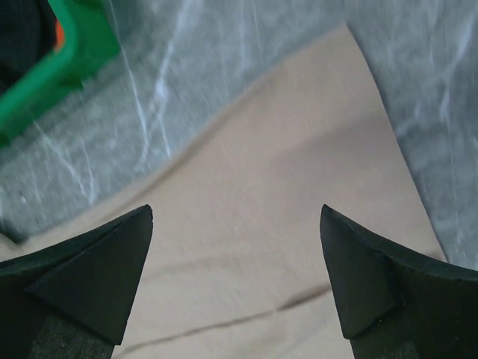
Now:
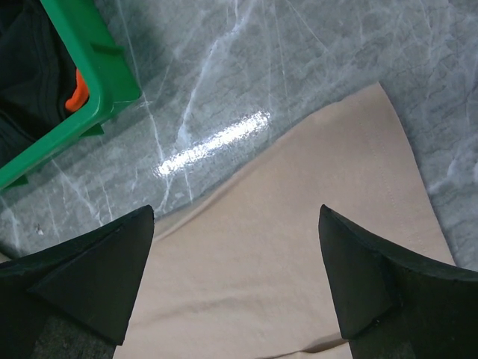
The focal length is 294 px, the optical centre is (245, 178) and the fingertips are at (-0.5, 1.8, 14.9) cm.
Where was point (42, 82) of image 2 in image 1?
[23, 37]
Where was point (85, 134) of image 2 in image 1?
[64, 87]
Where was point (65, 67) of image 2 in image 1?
[45, 19]
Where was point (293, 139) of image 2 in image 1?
[266, 86]
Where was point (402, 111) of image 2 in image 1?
[368, 53]
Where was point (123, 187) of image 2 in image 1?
[103, 146]
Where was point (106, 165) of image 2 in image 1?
[87, 125]
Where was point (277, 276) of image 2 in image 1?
[252, 231]
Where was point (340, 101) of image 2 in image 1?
[310, 46]
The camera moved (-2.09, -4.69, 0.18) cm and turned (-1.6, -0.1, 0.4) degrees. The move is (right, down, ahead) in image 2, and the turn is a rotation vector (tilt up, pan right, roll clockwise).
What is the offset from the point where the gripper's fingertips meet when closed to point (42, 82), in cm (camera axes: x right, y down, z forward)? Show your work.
Same point in image 1: (23, 37)
Lens distortion: small
With the camera's turn undone = (23, 37) rotated by (1.6, 0.1, -0.4) degrees = (20, 29)
Shift in y = 29 - 82 = -53 px
Pixels from centre = 29 - 178 = -149 px
Depth = (focal length · move down - pixels from centre · move ahead) / shift = (294 · (-4.69) - (-149) · 0.18) / (-53) = (-1378.86 - (-26.82)) / (-53) = -1352.04 / (-53) = 25.5 cm
Right of the camera ≈ -17.9 cm
Down from the camera ≈ -8.4 cm
From the fingertips = (right, down, depth) - fingertips = (-17.9, -8.4, 25.5) - (-0.5, 1.8, 14.9) = (-17.4, -10.2, 10.6) cm
Between the fingers? no
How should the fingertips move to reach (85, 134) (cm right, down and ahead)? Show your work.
Same point in image 1: (64, 87)
Lens distortion: small
With the camera's turn undone = (64, 87) rotated by (1.6, 0.1, -0.4) degrees = (62, 79)
Shift in y = 79 - 134 = -55 px
Pixels from centre = 79 - 178 = -99 px
Depth = (focal length · move down - pixels from centre · move ahead) / shift = (294 · (-4.69) - (-99) · 0.18) / (-55) = (-1378.86 - (-17.82)) / (-55) = -1361.04 / (-55) = 24.7 cm
Right of the camera = (x - centre x) · depth / focal length = (85 - 245) · 24.7 / 294 = -13.4 cm
Down from the camera = (y - centre y) · depth / focal length = (134 - 178) · 24.7 / 294 = -3.7 cm
From the fingertips = (right, down, depth) - fingertips = (-13.4, -3.7, 24.7) - (-0.5, 1.8, 14.9) = (-12.9, -5.5, 9.8) cm
Between the fingers? no
